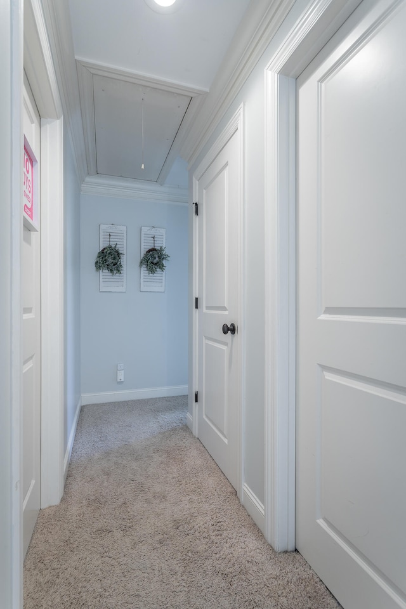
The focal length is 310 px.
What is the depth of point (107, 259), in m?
3.135
